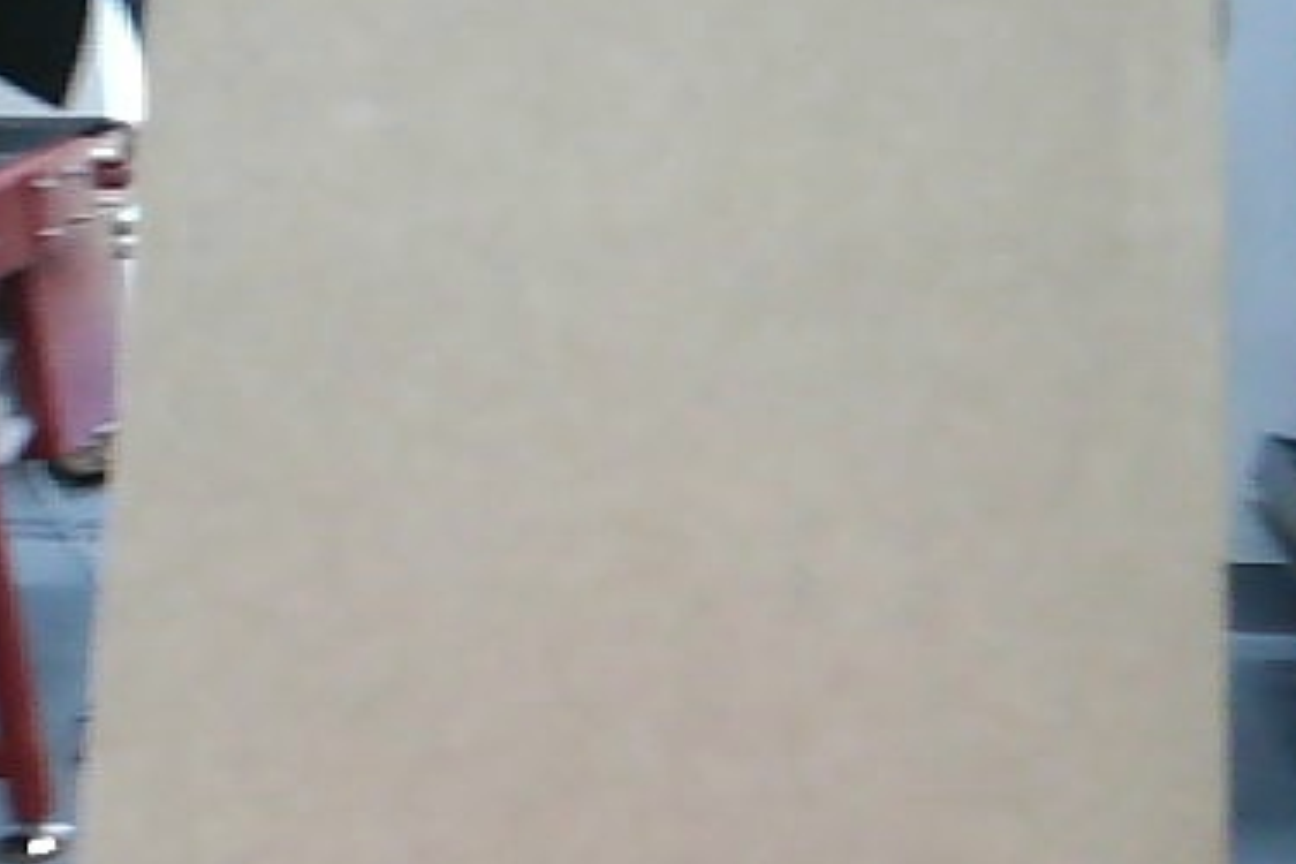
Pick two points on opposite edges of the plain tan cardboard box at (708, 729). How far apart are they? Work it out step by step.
True span ≈ 5.2 cm
Endpoints: (95, 729), (1225, 729)
Apparent span = 1225 − 95 = 1130 px
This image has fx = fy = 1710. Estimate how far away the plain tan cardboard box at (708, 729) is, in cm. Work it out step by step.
Depth = focal length × true span ÷ apparent span = 1710 × 5.2 ÷ 1130 = 7.9 cm
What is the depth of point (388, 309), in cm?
8.0
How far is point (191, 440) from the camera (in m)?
0.08
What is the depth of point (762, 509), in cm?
7.8
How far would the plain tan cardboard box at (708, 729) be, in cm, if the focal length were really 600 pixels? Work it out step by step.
Depth = focal length × true span ÷ apparent span = 600 × 5.2 ÷ 1130 = 2.8 cm
